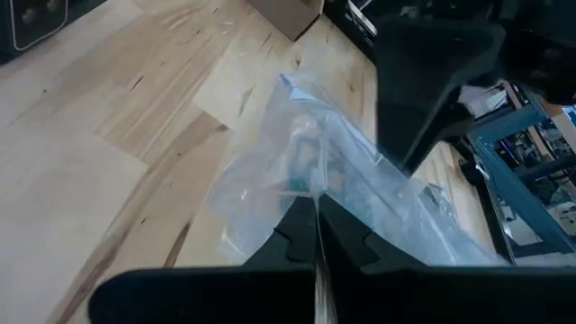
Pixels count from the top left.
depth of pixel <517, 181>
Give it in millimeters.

1448 millimeters

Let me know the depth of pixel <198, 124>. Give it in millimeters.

242 millimeters

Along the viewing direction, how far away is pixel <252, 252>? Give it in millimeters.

221 millimeters

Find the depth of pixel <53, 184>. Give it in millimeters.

159 millimeters

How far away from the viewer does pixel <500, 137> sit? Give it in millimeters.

1269 millimeters

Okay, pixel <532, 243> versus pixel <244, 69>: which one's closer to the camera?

Pixel <244, 69>

